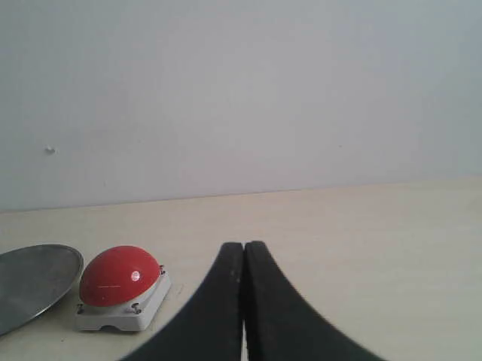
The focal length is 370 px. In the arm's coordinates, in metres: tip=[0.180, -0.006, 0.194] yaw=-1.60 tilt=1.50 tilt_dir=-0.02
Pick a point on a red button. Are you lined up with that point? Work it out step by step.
Red button: pixel (123, 272)
Spot straight below the gripper: below the picture
Offset right in the picture ≈ -0.151 m
Offset up in the picture ≈ 0.232 m
Picture right, in the arm's axes = (cos(yaw), sin(yaw)) = (cos(-1.60), sin(-1.60)) = (-0.029, -1.000)
Picture up, in the arm's axes = (-sin(yaw), cos(yaw)) = (1.000, -0.029)
Move = offset right * picture right + offset up * picture up = -0.151 * (-0.029, -1.000) + 0.232 * (1.000, -0.029) = (0.236, 0.144) m
Target = tip + move = (0.180, -0.006) + (0.236, 0.144) = (0.416, 0.138) m
Length of the move = sqrt(0.236^2 + 0.144^2) = 0.276 m
Lined up (within 0.02 m)? 0.276 >= 0.02, so no
